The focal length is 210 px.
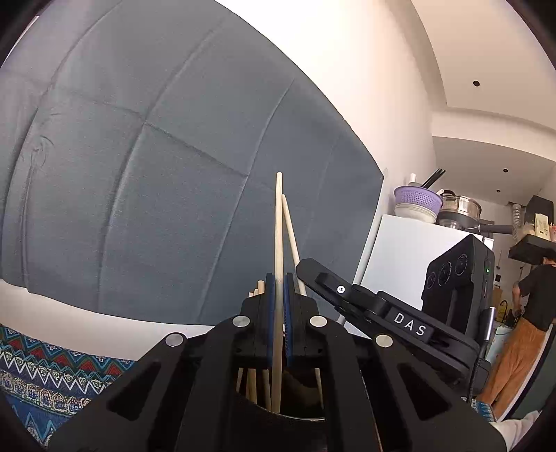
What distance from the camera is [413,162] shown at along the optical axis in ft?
3.655

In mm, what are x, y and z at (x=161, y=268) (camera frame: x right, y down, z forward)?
(-188, 67, 307)

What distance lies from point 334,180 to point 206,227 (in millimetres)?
377

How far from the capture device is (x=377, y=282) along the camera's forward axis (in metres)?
0.783

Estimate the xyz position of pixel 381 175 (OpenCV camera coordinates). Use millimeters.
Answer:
(432, -212, 792)

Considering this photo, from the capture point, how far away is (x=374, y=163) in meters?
0.727

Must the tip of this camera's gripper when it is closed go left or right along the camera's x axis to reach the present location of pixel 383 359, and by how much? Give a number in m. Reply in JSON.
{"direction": "right", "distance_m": 0.036}

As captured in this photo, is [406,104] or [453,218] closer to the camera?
[453,218]

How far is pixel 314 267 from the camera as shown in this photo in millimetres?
160

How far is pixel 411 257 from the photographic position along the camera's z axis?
718 mm

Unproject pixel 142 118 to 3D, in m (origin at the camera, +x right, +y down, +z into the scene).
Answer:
(-0.197, -0.157, 0.237)

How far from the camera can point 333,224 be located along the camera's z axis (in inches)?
23.73

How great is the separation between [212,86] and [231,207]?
0.731 feet

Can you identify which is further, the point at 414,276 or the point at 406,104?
the point at 406,104

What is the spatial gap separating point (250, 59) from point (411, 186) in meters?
0.757

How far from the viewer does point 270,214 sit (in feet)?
1.432

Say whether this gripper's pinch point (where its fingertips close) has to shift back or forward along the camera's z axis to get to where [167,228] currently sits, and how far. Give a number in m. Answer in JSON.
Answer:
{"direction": "forward", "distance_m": 0.172}

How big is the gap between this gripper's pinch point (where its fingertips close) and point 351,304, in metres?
0.055

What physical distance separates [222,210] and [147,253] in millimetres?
147

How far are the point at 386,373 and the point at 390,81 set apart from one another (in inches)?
45.55

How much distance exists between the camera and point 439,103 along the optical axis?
1.508 meters

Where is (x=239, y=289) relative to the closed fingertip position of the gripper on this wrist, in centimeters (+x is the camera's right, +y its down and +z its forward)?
(-7.8, 9.5, 29.1)

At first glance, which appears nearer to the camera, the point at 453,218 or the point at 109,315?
the point at 109,315

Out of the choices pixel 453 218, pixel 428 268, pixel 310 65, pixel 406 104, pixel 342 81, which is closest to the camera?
pixel 428 268

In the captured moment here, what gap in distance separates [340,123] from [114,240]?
603 millimetres

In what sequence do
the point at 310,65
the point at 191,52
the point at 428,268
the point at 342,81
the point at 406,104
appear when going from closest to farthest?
1. the point at 428,268
2. the point at 191,52
3. the point at 310,65
4. the point at 342,81
5. the point at 406,104

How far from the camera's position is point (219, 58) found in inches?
11.27
